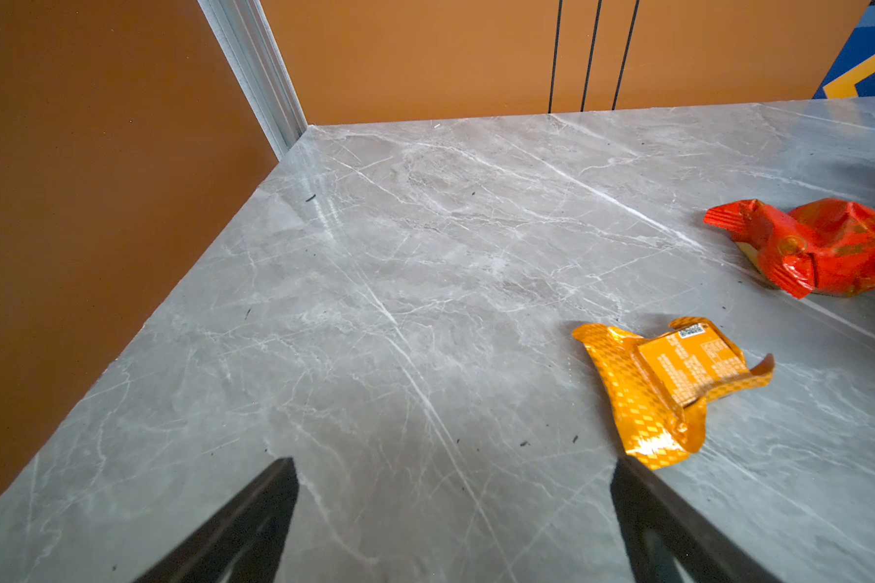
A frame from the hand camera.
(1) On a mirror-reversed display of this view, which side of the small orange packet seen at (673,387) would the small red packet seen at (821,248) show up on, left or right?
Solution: Left
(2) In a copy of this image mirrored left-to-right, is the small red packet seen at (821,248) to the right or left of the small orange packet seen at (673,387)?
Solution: Left
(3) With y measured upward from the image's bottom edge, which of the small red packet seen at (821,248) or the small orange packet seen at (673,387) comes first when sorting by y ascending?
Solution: The small orange packet
